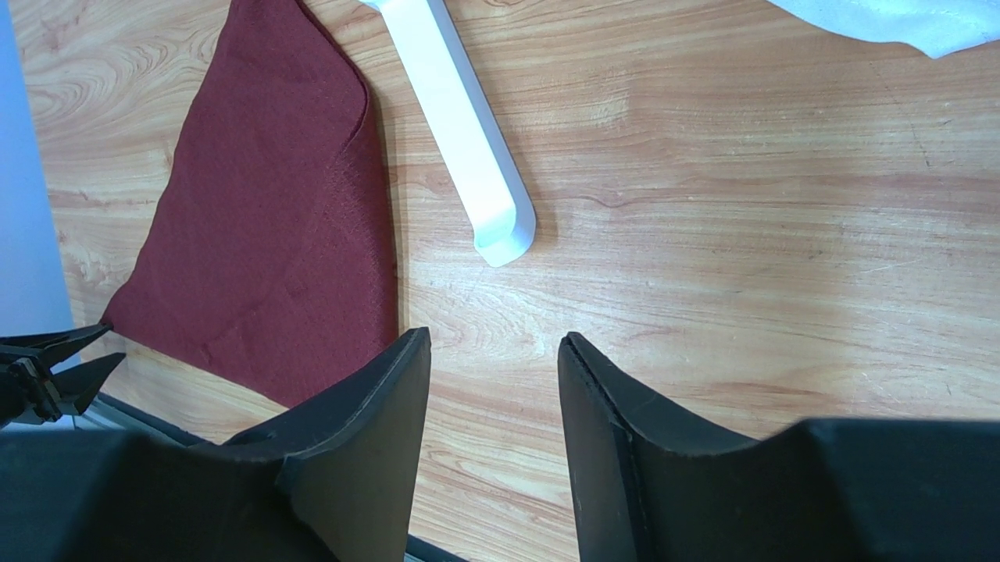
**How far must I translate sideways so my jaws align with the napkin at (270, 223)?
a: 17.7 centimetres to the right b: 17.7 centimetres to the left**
b

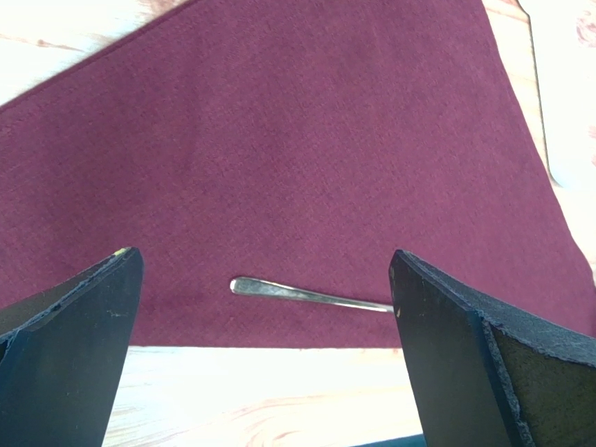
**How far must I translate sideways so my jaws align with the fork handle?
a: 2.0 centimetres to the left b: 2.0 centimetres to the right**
b

